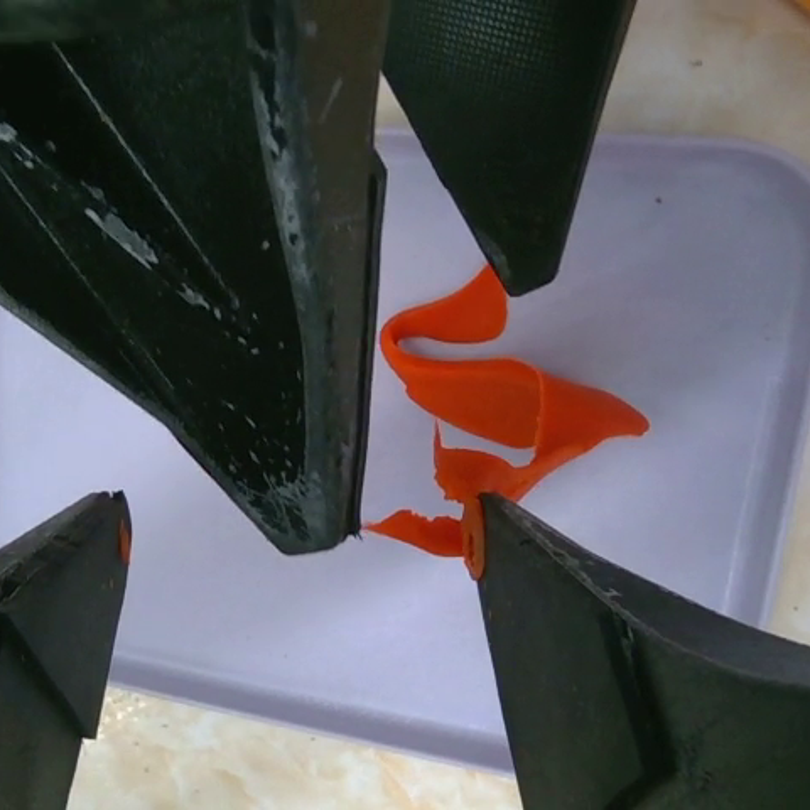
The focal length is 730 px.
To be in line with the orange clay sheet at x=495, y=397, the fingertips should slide 6.5 cm right.
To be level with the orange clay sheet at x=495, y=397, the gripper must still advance 8.1 cm.
